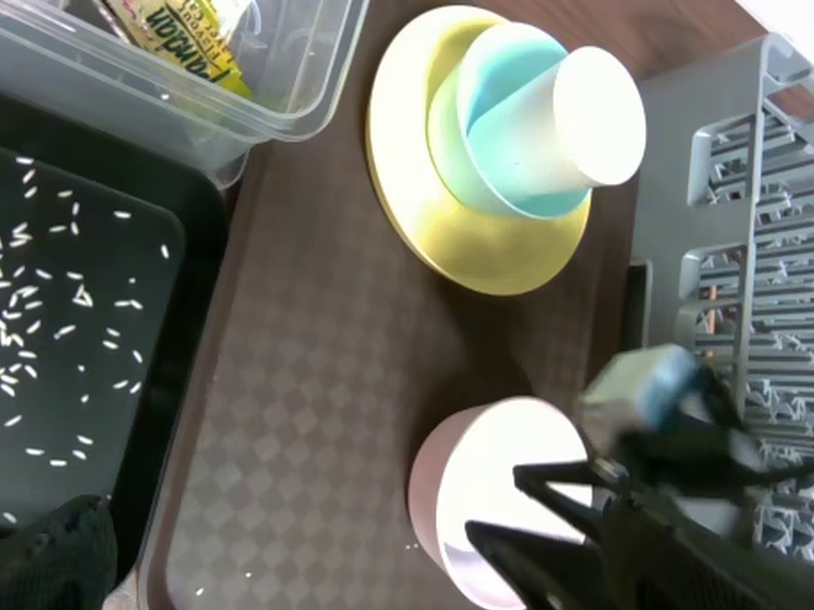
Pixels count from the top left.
Edge to edge, the small white cup at (557, 140) spans 7cm.
The camera is separated from the small white cup at (557, 140) by 30cm.
At full length, the small white cup at (557, 140) measures close to 10cm.
The z-distance from the camera to the yellow-green plate is 38cm.
The depth of the light blue cup at (515, 52) is 36cm.
